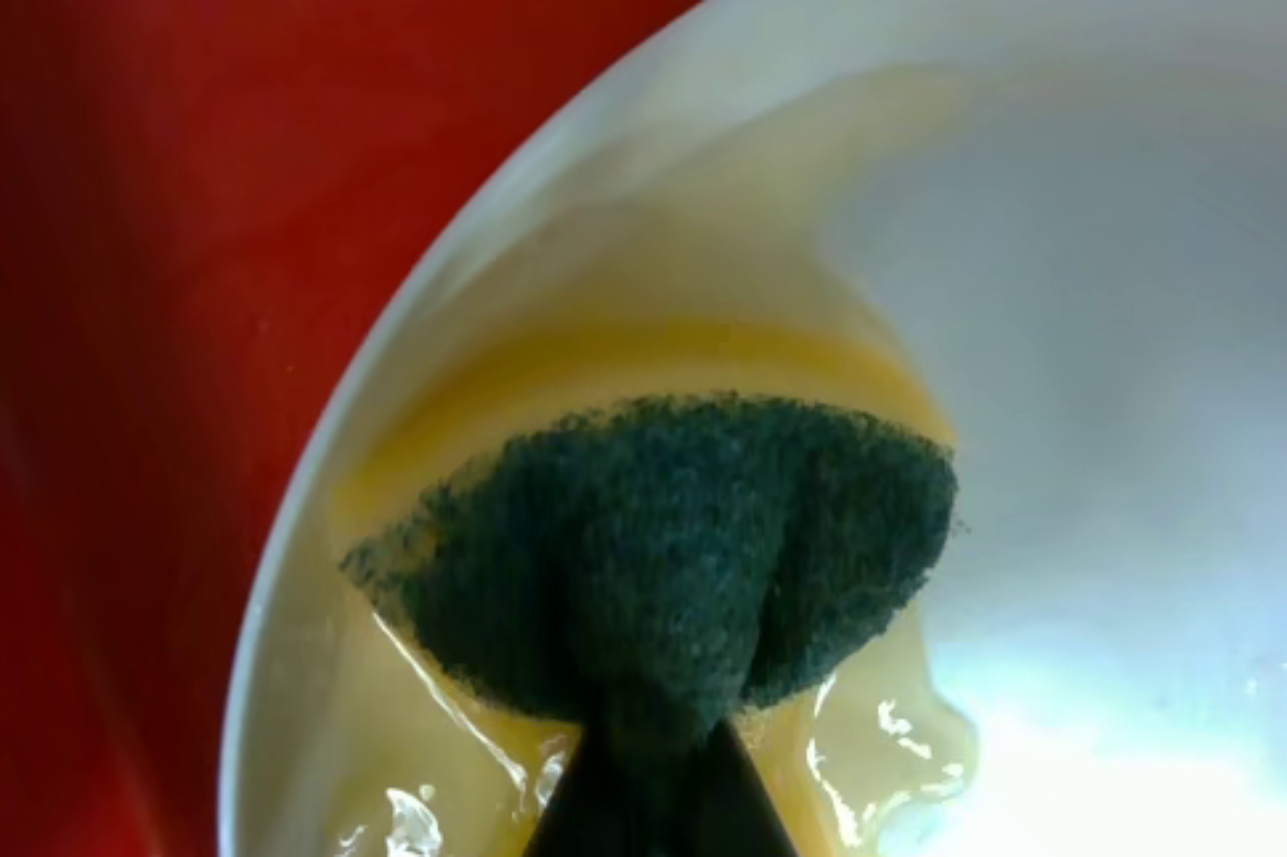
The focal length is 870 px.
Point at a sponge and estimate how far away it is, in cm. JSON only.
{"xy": [640, 574], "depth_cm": 8.9}
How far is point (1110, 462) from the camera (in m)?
0.11
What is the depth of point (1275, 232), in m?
0.10
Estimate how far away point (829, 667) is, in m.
0.10
